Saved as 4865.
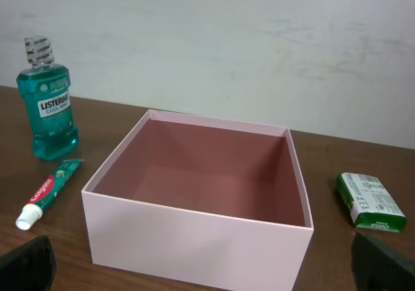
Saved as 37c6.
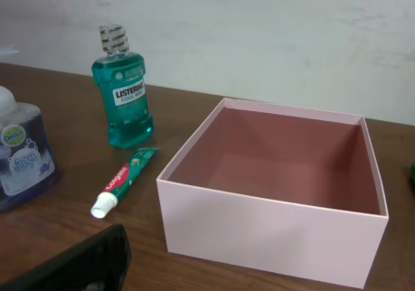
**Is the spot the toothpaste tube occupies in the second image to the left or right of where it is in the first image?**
Right

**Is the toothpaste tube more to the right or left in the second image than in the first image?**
Right

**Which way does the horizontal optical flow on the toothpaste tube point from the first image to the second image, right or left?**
Right

